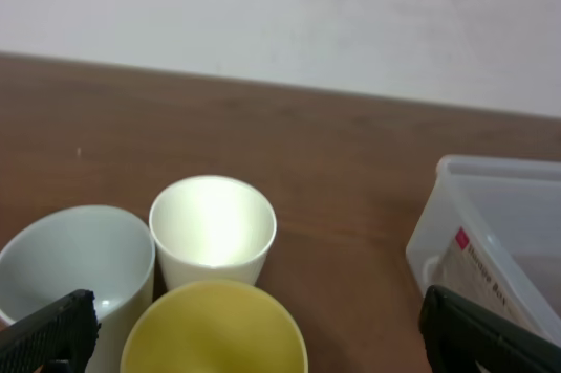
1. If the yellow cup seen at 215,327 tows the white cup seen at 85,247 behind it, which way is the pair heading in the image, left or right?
Right
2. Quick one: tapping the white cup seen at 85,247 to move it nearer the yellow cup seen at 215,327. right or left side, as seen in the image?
Left
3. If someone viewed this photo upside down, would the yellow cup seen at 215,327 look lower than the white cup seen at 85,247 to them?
No
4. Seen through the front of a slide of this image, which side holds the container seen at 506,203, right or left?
Right
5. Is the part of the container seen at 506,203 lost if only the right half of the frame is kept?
No
